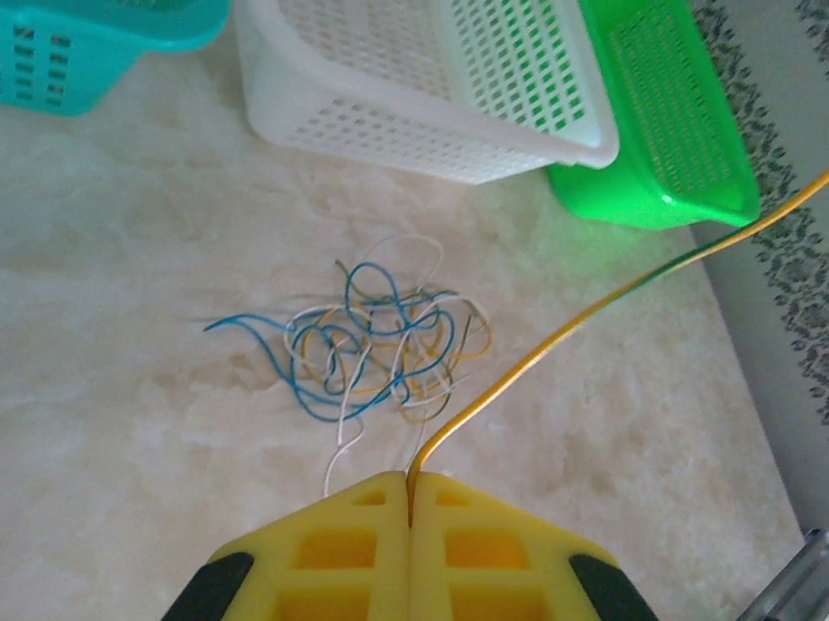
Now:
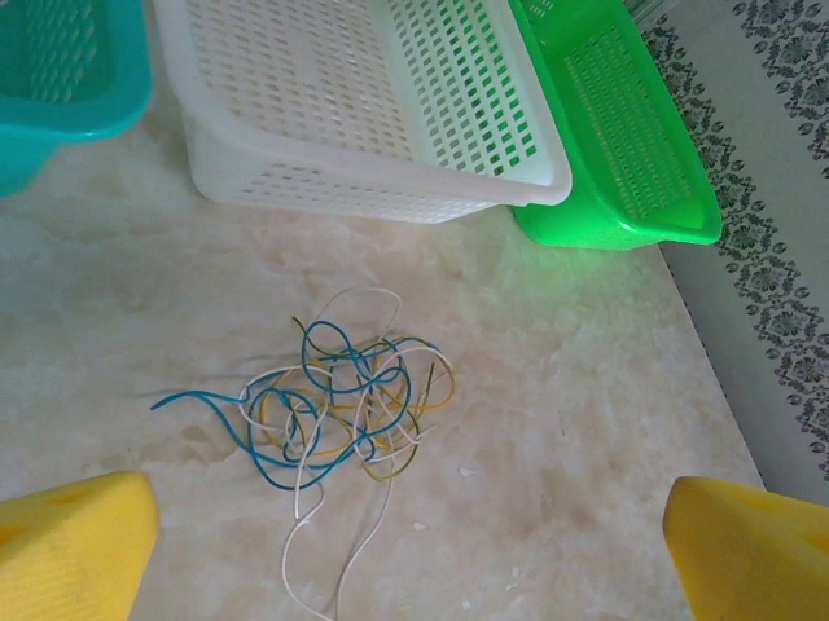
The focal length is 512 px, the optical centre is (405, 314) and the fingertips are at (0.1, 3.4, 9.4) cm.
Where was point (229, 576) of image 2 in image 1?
[269, 498]
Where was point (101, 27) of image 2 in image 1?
out of view
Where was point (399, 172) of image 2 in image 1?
[455, 117]
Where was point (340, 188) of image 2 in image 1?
[393, 133]
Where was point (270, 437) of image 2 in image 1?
[311, 373]
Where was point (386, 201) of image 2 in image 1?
[435, 152]
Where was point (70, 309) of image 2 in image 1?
[129, 231]
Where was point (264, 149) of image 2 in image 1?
[332, 79]
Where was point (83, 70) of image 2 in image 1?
out of view
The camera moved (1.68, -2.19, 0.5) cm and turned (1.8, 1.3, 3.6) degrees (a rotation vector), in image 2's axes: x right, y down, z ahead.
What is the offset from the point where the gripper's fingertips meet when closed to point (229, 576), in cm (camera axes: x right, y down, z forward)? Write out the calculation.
Same point in image 1: (269, 498)
Lens distortion: small
Without the rotation = (269, 498) rotated by (-1.8, -1.3, -3.6) degrees = (267, 526)
Disparity in y = 526 - 576 = -50 px
Pixels from centre = 526 - 314 = 212 px
Depth = (focal length × move down - pixels from centre × move ahead) / disparity = (512 × (-2.19) - 212 × 0.5) / (-50) = (-1121.28 - 106) / (-50) = -1227.28 / (-50) = 24.5 cm
Right of the camera ≈ -8.6 cm
Down from the camera ≈ 12.6 cm
Offset = (right, down, depth) - fingertips = (-8.6, 12.6, 24.5) - (0.1, 3.4, 9.4) = (-8.7, 9.2, 15.1) cm
Is that point where the fingertips would close? no
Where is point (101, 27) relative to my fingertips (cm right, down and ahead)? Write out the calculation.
Same point in image 1: out of view, so can't triangulate
Depth ≈ 19.0 cm
Right of the camera ≈ -11.5 cm
Down from the camera ≈ -10.8 cm
Offset = (right, down, depth) - fingertips = (-11.5, -10.8, 19.0) - (0.1, 3.4, 9.4) = (-11.6, -14.2, 9.6) cm
Is that point where the fingertips would close? no
